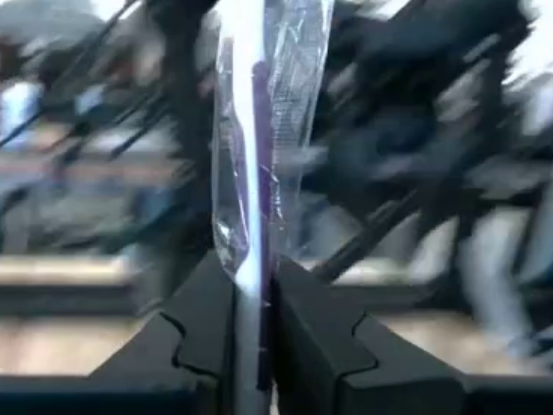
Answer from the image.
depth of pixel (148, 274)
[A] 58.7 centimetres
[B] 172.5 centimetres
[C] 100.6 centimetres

A

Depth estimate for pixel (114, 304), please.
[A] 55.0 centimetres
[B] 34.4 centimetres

A

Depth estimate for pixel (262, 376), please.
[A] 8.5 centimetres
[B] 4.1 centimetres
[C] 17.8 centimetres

A

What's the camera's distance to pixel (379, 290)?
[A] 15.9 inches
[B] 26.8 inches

B

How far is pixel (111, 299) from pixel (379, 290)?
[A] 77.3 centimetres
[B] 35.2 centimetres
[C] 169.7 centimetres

B

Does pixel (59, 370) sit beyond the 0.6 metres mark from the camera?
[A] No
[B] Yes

A

